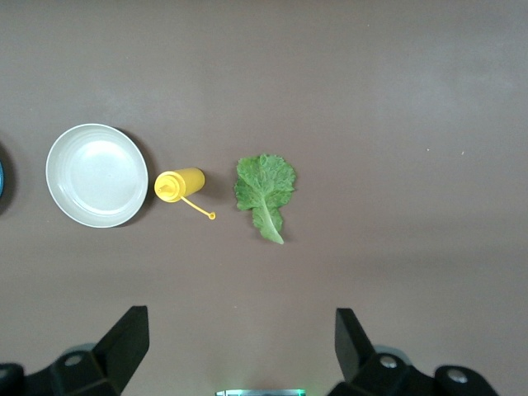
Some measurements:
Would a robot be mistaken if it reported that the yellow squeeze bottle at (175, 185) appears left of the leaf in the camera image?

no

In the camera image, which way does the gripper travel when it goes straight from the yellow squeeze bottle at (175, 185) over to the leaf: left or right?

right

